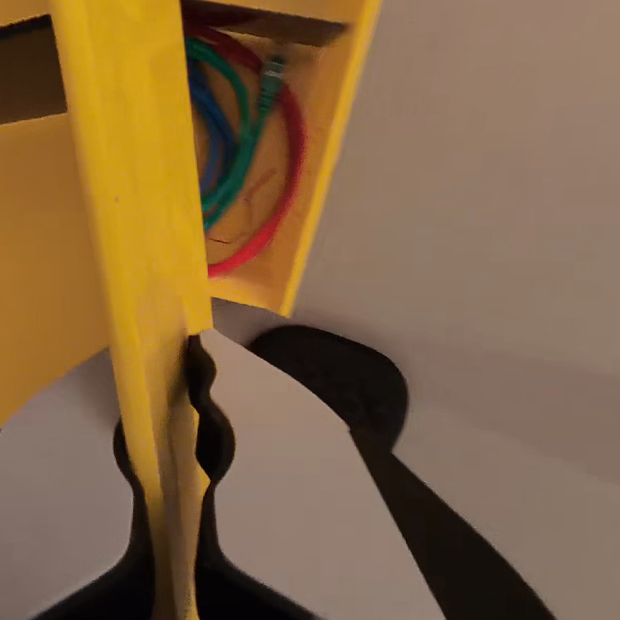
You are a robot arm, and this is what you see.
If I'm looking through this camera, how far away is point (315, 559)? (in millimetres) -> 72
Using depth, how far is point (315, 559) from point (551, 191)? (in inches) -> 14.0
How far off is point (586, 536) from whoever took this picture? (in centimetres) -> 45.0
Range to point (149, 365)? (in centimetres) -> 9.3
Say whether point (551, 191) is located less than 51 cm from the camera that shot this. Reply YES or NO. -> YES
